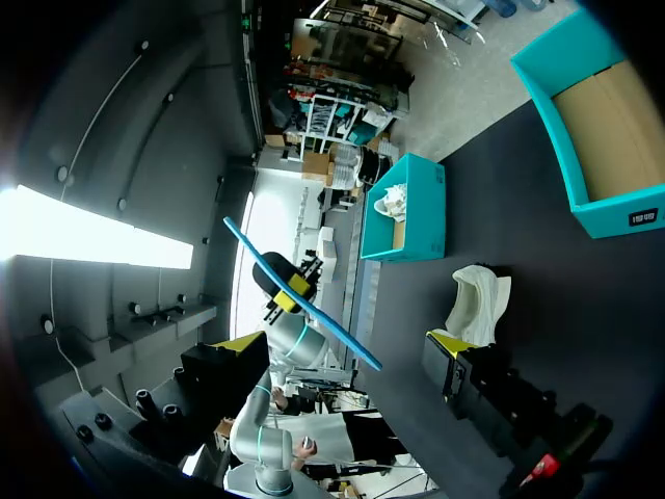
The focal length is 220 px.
the point at (257, 180) depth from viewpoint (m): 4.73
the point at (225, 216) depth from viewpoint (m): 4.49
lens-to-point at (469, 311) distance (m): 0.39
Euclidean the point at (291, 156)–the point at (386, 342) (m): 5.01
estimated depth of the point at (386, 342) (m): 0.86
the point at (291, 156) depth value (m): 4.76
range to the point at (298, 182) (m): 4.83
